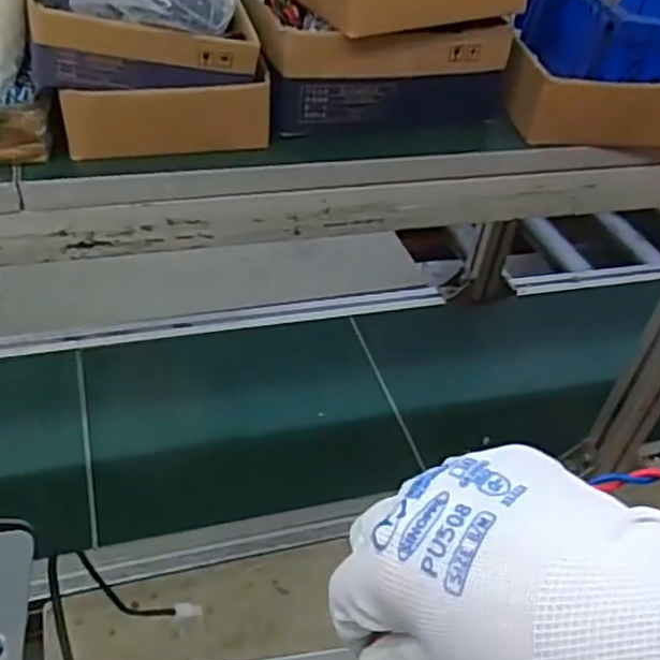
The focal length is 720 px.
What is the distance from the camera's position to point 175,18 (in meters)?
0.421

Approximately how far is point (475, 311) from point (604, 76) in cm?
53.8

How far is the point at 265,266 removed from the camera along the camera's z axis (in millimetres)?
1200

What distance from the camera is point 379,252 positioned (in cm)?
120.5

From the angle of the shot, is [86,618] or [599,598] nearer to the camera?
[599,598]

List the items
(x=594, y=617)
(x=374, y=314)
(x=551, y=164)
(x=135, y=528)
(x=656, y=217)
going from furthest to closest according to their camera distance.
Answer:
(x=656, y=217)
(x=374, y=314)
(x=135, y=528)
(x=551, y=164)
(x=594, y=617)

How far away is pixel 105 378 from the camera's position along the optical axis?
2.921 ft

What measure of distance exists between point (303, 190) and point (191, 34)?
12.2cm

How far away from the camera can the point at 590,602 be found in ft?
0.587

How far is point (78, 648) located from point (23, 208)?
0.389m

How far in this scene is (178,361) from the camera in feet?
3.107

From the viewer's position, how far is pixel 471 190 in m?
0.555

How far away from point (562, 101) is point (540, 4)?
0.378 ft

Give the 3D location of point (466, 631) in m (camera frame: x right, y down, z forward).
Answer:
(0.037, 0.082, 0.190)

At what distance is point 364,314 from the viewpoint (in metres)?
1.026

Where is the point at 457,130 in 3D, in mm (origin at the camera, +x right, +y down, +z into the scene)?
(97, -150, 559)

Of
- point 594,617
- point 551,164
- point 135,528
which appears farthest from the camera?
point 135,528

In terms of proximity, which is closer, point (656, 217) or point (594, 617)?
point (594, 617)

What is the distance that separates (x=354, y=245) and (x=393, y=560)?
1042 millimetres

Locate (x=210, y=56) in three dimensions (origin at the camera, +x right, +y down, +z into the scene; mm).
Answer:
(-72, -165, 454)

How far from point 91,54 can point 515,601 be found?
38.7 centimetres

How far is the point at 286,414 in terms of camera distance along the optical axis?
88.5 cm

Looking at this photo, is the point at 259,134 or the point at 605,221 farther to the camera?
the point at 605,221
